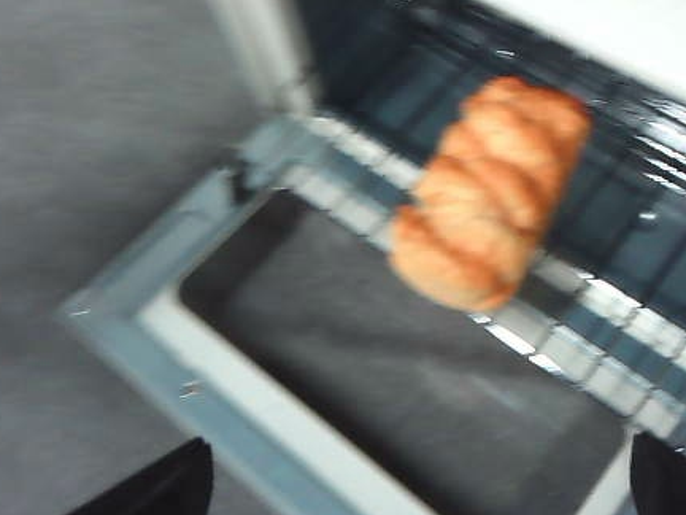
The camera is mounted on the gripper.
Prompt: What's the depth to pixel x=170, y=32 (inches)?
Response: 20.3 in

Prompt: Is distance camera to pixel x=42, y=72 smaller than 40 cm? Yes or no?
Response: no

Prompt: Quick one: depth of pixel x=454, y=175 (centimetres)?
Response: 28.2 cm

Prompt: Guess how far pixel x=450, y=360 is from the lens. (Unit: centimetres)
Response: 36.9 cm

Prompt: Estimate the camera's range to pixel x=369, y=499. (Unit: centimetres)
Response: 30.6 cm

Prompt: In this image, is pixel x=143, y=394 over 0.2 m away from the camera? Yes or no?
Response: yes

